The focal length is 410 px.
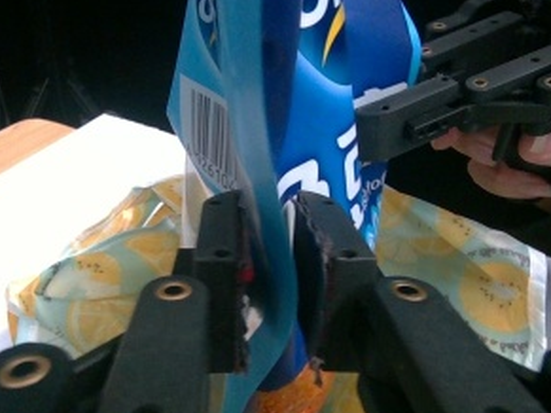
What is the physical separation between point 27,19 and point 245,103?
1328mm

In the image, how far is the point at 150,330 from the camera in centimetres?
5.9

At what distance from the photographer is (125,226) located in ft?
0.763

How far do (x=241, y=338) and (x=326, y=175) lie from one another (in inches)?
1.89

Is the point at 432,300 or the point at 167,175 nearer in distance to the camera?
the point at 432,300

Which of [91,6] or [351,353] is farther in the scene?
[91,6]

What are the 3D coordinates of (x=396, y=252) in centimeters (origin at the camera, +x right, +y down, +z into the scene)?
(7.3, 2.9, 26.1)

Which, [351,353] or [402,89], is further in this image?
[402,89]

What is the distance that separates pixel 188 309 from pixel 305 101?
2.63 inches

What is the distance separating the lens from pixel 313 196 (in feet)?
0.329

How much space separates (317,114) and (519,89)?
0.107 metres

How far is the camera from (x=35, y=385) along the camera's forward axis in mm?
50

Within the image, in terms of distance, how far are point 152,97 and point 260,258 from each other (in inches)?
51.97

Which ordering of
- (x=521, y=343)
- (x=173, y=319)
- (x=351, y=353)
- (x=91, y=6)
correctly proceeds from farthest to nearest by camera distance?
1. (x=91, y=6)
2. (x=521, y=343)
3. (x=351, y=353)
4. (x=173, y=319)

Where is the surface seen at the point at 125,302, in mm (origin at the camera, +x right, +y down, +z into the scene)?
(-76, 48, 199)

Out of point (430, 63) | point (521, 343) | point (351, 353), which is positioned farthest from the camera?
point (521, 343)

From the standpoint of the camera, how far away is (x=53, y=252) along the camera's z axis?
0.866ft

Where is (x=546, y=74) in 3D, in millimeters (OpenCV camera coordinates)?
(105, -52, 174)

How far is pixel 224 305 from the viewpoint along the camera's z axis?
75 mm

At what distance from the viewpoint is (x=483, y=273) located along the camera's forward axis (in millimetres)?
237

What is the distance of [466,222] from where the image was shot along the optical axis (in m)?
0.234

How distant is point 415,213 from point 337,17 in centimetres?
16.1

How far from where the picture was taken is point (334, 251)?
7.9 cm
